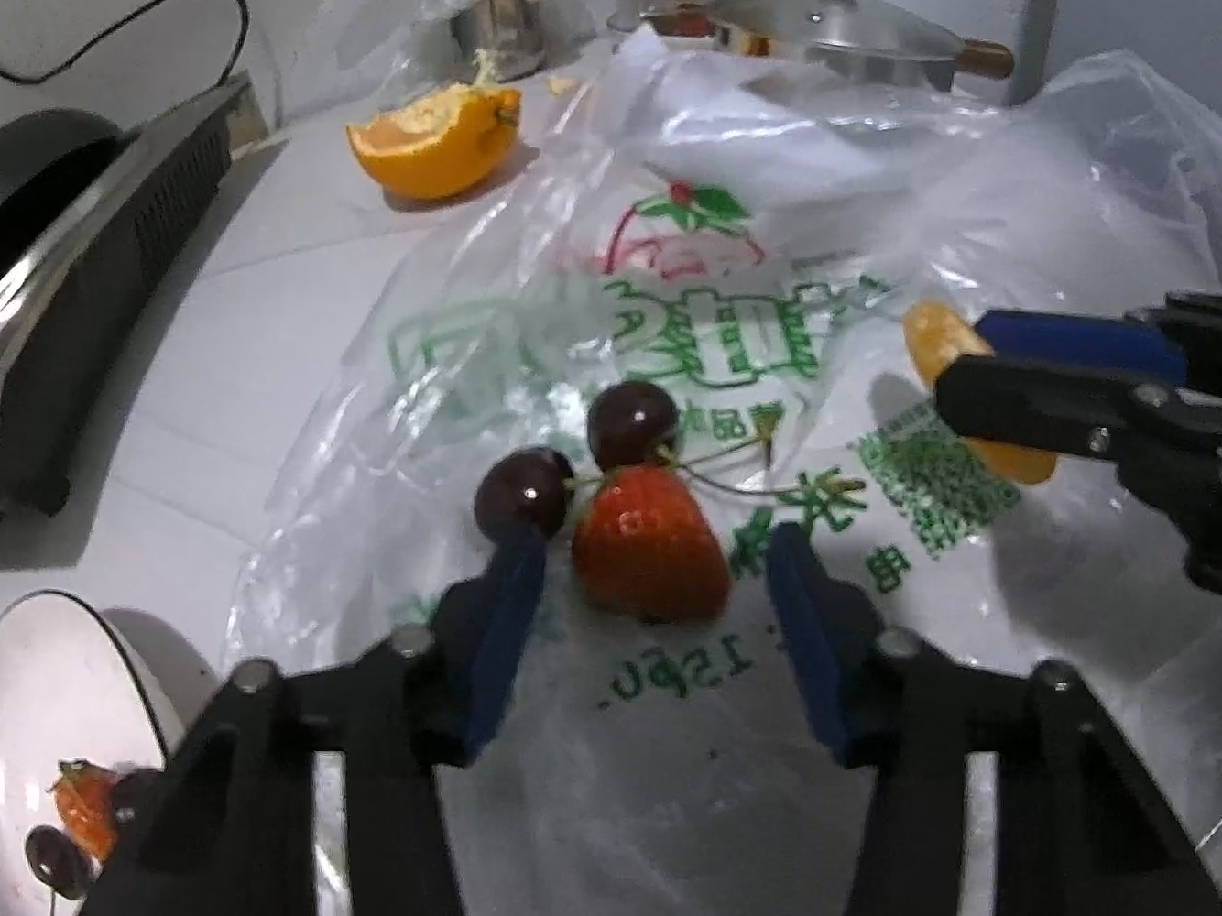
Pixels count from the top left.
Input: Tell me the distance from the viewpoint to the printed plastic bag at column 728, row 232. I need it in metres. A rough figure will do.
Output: Looks like 0.15 m.
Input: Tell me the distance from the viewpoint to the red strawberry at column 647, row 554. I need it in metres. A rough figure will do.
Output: Looks like 0.12 m.
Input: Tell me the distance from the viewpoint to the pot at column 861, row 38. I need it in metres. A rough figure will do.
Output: Looks like 0.26 m.
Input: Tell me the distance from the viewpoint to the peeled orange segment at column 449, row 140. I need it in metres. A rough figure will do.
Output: Looks like 0.23 m.
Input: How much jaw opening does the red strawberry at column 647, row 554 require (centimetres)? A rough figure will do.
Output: The red strawberry at column 647, row 554: about 3 cm.
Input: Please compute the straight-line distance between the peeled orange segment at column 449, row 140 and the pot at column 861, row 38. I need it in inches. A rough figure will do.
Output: I get 9 in.
